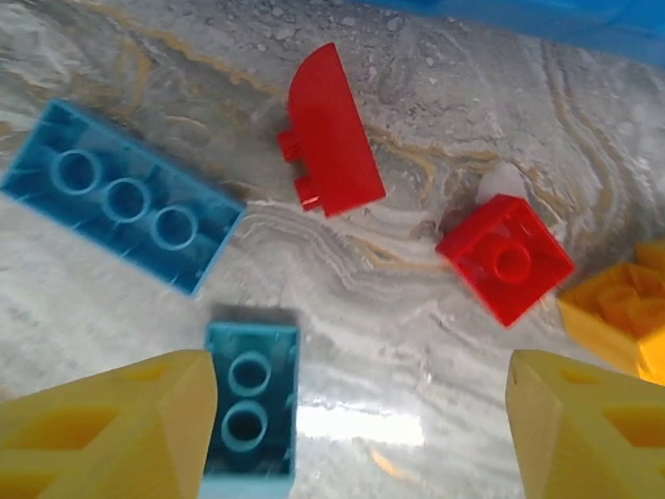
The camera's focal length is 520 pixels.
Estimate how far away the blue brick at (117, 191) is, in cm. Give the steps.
True size ~ 6.3 cm
Edges: (26, 141), (222, 249)
Apparent size = sqrt((222 - 26)**2 + (249 - 141)**2) = 224 px
Depth = focal length * true size / apparent size = 520 * 6.3 / 224 = 14.6 cm
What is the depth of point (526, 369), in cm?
8.3
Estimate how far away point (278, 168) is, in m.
0.178
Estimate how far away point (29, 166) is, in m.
0.146
